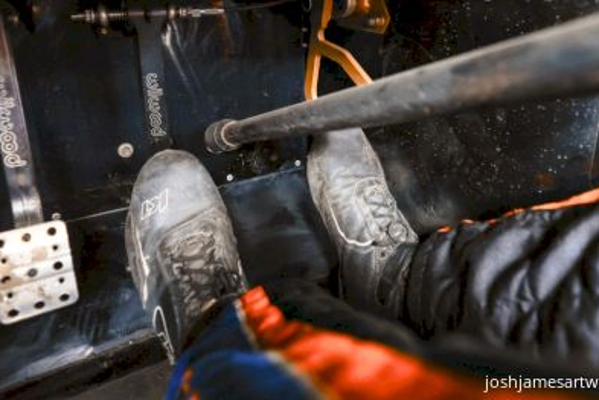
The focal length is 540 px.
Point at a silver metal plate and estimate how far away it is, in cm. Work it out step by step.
Position in the image: (31, 270)
Edges: (12, 322), (49, 222)
Apparent size = sqrt((49 - 12)^2 + (322 - 222)^2) = 107 px
Real size: about 9.1 cm
Distance from the camera = focal length * real size / apparent size = 540 * 9.1 / 107 = 45.9 cm
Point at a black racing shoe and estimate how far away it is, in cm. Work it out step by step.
Position in the image: (180, 246)
Edges: (172, 150), (174, 359)
Apparent size = sqrt((174 - 172)^2 + (359 - 150)^2) = 209 px
Real size: about 17.8 cm
Distance from the camera = focal length * real size / apparent size = 540 * 17.8 / 209 = 46.0 cm
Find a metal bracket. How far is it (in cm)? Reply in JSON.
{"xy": [32, 240], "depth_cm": 45.8}
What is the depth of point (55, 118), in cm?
46.2
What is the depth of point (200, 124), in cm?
53.7
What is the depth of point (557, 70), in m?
0.20
